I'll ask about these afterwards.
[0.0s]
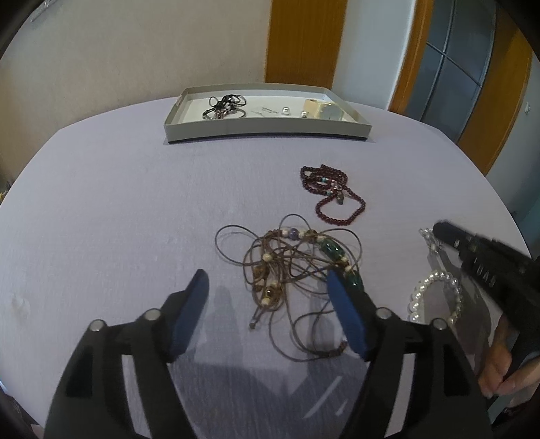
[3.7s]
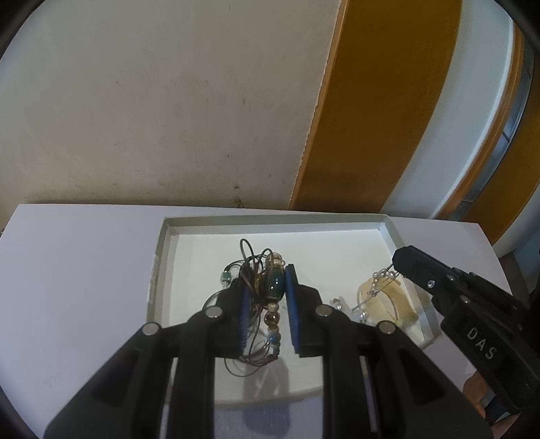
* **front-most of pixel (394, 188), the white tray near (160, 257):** white tray near (160, 257)
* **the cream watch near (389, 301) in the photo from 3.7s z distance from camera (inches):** 8
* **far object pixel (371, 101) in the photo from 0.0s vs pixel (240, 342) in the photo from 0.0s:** pixel (371, 101) in the photo from 0.0s
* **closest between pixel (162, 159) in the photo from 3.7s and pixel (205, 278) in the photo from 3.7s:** pixel (205, 278) in the photo from 3.7s
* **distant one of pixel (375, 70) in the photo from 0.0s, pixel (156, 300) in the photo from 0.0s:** pixel (375, 70) in the photo from 0.0s
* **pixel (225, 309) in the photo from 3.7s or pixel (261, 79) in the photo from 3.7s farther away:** pixel (261, 79) in the photo from 3.7s
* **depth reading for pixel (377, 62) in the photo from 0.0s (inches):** 15
